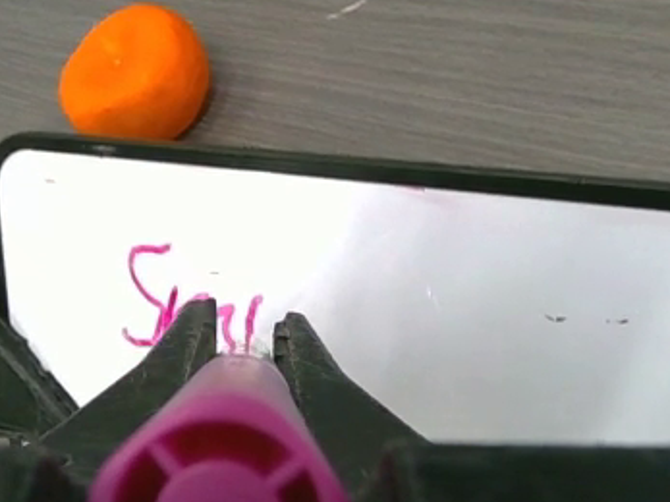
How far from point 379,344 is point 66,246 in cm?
10.5

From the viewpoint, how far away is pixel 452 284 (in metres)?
0.184

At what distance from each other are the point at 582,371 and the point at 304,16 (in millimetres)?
299

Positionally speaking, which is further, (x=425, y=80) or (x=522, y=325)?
(x=425, y=80)

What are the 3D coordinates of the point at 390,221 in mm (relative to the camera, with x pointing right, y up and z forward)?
(13, 7, 187)

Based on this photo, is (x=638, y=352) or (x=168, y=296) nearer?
(x=638, y=352)

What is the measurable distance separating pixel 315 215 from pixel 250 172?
0.022 metres

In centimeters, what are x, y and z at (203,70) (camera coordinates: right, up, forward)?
(-7.0, 9.6, 39.5)

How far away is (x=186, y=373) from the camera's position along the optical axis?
10.5 centimetres

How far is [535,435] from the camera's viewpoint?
0.604 ft

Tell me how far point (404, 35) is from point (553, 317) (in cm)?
24.7

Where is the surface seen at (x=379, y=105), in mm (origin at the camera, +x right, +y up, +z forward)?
(21, 72, 377)

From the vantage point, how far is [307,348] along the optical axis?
0.396 ft

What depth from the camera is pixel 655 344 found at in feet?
0.551

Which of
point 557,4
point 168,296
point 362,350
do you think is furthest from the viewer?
point 557,4

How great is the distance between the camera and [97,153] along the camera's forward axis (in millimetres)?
219

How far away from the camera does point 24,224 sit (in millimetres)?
236

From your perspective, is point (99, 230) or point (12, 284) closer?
point (99, 230)

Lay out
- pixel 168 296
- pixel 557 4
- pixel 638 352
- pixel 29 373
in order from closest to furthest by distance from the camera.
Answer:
1. pixel 638 352
2. pixel 168 296
3. pixel 29 373
4. pixel 557 4

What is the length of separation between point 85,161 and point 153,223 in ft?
0.097

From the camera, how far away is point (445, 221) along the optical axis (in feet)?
0.595

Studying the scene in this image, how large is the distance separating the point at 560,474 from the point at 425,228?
0.492ft

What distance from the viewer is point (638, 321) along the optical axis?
0.169 m
